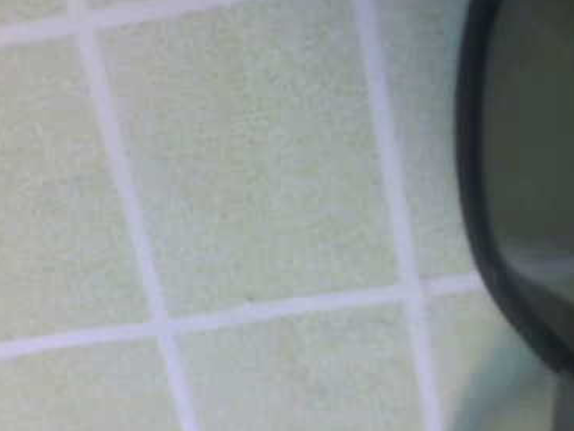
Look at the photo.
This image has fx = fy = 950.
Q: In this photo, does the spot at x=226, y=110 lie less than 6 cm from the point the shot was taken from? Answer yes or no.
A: No.
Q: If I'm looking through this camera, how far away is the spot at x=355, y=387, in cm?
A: Around 16.0 cm.
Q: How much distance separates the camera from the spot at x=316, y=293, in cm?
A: 15.6 cm from the camera.
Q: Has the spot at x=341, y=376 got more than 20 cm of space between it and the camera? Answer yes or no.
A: No.
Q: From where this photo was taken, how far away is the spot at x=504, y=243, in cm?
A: It's about 15.1 cm away.
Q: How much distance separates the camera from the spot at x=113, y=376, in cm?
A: It's about 16.2 cm away.
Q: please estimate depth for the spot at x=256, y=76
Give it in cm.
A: 14.7 cm, roughly.
